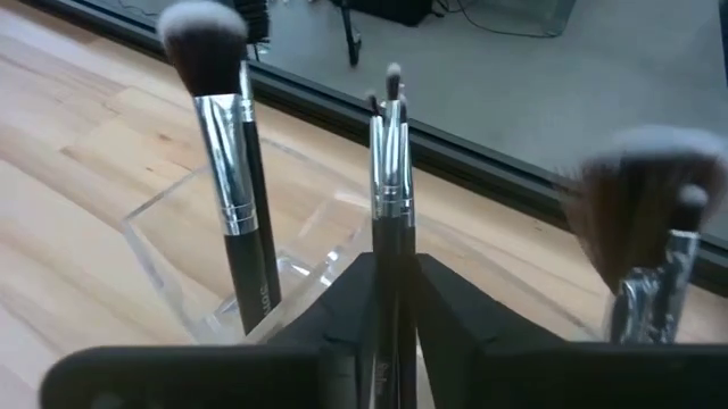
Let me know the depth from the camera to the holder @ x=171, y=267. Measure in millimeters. 191 millimeters
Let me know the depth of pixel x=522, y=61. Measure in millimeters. 2010 millimeters
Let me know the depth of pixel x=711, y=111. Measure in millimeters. 1842 millimeters
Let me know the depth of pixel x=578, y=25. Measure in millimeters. 2311 millimeters
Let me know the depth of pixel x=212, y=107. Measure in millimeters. 118 millimeters
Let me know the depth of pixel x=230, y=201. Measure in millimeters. 126 millimeters
